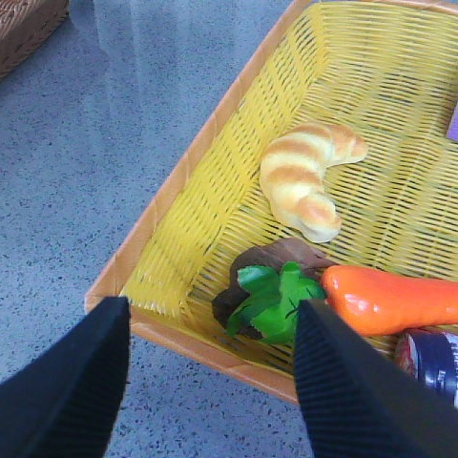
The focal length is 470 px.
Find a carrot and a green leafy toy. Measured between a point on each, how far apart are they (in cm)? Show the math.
Carrot: pixel (379, 302), depth ≈ 26.4 cm
Green leafy toy: pixel (268, 310), depth ≈ 24.3 cm
Offset across the image ≈ 6.4 cm
Depth offset = 26.4 - 24.3 = 2.1 cm
Straight-line distance = √(offset across the image² + depth offset²) = √(6.4² + 2.1²) = 6.7 cm
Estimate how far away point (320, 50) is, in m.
0.454
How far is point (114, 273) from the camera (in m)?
0.246
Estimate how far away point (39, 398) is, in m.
0.070
